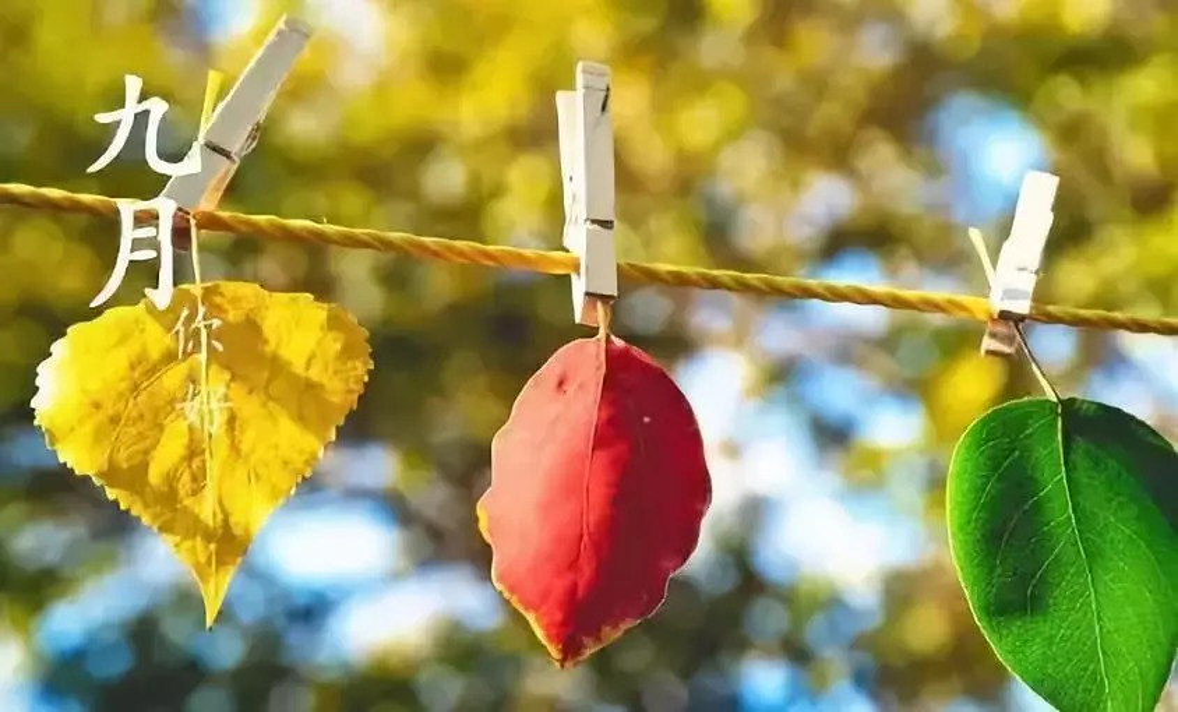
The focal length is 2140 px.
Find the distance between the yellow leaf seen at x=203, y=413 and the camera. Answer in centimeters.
~36.3 centimeters
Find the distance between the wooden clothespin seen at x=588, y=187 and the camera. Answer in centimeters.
~36.8 centimeters
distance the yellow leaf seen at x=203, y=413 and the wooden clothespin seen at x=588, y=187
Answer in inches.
~3.0 inches
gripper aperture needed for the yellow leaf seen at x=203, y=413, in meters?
~0.056 meters
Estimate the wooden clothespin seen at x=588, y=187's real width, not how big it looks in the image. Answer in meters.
~0.008 meters
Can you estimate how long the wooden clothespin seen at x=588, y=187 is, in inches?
~1.8 inches
